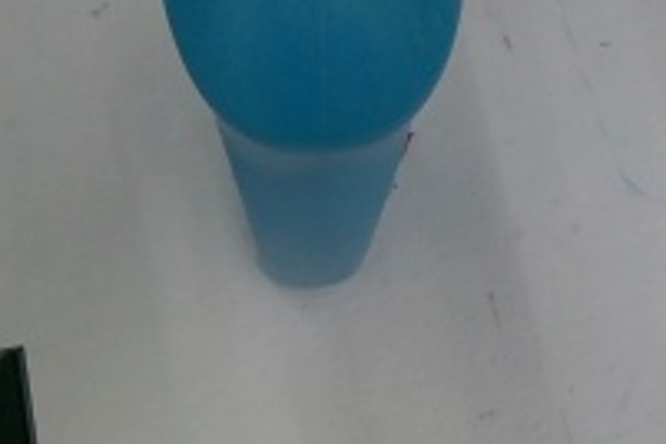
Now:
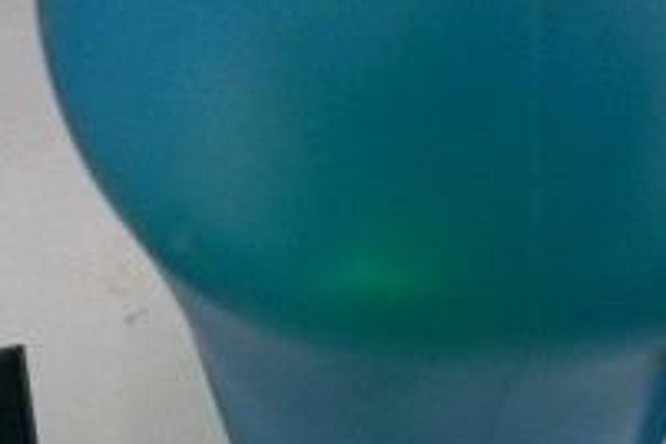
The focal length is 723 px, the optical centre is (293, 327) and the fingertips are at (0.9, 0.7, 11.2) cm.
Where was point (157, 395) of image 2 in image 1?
[128, 79]
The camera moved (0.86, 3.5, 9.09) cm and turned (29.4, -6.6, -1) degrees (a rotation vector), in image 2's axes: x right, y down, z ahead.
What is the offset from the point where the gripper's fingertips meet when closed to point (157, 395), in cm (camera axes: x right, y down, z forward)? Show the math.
Match in image 1: (128, 79)
Lens distortion: small
With the camera's turn undone = (128, 79) rotated by (-29.4, 6.6, 1) degrees = (221, 460)
Parallax in y = 460 - 395 = 65 px
Pixels from centre = 460 - 327 = 133 px
Depth = (focal length · move down - pixels from centre · move ahead) / parallax = (723 · 3.5 - 133 · 9.09) / 65 = (2530.5 - 1208.97) / 65 = 1321.53 / 65 = 20.3 cm
Right of the camera = (x - centre x) · depth / focal length = (157 - 293) · 20.3 / 723 = -3.8 cm
Down from the camera = (y - centre y) · depth / focal length = (395 - 327) · 20.3 / 723 = 1.9 cm
From the fingertips = (right, down, depth) - fingertips = (-3.8, 1.9, 20.3) - (0.9, 0.7, 11.2) = (-4.7, 1.2, 9.1) cm
Between the fingers? no
